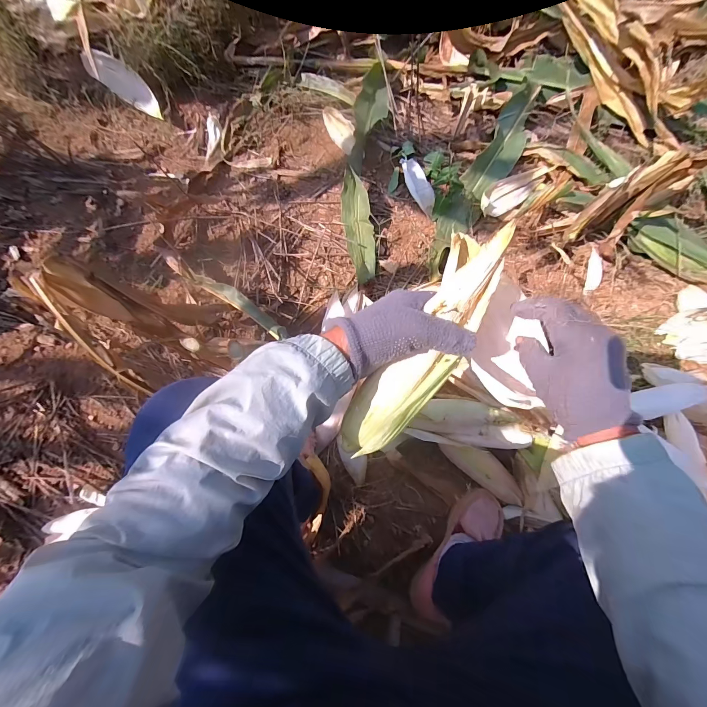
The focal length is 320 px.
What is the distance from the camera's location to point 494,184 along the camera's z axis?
2.708 feet

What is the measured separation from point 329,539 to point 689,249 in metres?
1.12

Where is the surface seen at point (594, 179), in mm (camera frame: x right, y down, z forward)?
(612, -442, 801)

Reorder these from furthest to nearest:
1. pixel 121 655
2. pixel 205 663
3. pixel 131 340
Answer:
pixel 131 340 → pixel 205 663 → pixel 121 655

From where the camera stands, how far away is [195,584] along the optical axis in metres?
0.20

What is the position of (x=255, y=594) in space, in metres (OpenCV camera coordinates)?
(-0.089, 0.220, 0.288)

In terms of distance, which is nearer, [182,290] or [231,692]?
[231,692]

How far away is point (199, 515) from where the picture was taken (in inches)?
7.65

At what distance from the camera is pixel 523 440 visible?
590 millimetres

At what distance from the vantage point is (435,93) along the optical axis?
96.0 centimetres

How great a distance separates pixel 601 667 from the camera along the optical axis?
0.28 meters

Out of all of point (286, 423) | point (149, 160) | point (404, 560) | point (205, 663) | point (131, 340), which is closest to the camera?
point (286, 423)

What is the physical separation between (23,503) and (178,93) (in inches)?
41.39

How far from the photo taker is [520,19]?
97.4 cm

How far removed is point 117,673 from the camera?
13.9cm

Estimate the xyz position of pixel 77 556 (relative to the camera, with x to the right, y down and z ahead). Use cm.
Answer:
(-14.3, 10.5, 16.4)

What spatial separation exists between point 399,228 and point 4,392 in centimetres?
94.2

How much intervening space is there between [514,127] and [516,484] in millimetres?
914

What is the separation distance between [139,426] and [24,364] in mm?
699

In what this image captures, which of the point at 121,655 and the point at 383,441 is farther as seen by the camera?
the point at 383,441

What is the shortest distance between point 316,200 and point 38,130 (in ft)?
2.64

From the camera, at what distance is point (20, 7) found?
0.79 metres

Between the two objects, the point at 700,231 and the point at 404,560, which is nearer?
the point at 404,560
